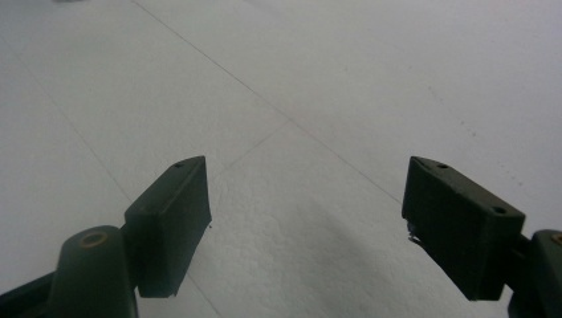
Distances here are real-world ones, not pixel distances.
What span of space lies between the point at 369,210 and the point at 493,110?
114 mm

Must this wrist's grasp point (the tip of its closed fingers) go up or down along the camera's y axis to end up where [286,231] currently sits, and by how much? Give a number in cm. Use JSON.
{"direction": "down", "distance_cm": 2.7}

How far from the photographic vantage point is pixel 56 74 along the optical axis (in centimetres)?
18.2

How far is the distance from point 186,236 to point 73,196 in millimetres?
95

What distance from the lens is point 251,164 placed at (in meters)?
0.151

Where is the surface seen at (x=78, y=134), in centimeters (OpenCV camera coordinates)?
(-11.1, -1.3, 15.7)

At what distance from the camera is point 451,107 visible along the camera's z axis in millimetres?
180

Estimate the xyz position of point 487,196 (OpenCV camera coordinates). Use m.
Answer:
(0.051, 0.009, 0.070)

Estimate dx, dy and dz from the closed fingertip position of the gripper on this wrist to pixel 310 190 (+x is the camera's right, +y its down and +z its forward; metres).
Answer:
(0.006, 0.009, 0.032)

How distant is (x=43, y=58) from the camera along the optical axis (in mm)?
190

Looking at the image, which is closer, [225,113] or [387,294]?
[387,294]

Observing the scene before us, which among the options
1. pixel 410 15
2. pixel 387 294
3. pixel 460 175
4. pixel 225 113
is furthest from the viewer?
pixel 410 15

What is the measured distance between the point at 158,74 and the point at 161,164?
71mm

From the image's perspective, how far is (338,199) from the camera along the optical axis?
14.2cm

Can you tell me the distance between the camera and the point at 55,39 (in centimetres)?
20.2

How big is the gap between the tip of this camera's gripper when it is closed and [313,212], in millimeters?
33

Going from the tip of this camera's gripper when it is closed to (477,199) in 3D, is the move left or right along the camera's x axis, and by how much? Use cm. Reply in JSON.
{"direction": "right", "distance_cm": 3.9}

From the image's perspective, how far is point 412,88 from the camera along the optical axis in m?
0.189

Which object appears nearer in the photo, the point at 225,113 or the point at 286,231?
the point at 286,231

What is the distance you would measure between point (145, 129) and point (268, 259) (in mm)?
100

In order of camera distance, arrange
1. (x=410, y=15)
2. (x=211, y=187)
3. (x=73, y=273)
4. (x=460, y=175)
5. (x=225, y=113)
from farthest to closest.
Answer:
(x=410, y=15), (x=225, y=113), (x=211, y=187), (x=460, y=175), (x=73, y=273)

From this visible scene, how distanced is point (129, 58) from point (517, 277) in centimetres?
22.3

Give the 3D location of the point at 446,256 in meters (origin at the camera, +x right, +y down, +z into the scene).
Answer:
(0.045, 0.026, 0.077)

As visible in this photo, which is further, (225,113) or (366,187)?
(225,113)

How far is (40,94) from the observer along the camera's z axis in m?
0.172

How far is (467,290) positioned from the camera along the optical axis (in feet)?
0.232

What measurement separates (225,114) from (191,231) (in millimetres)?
100
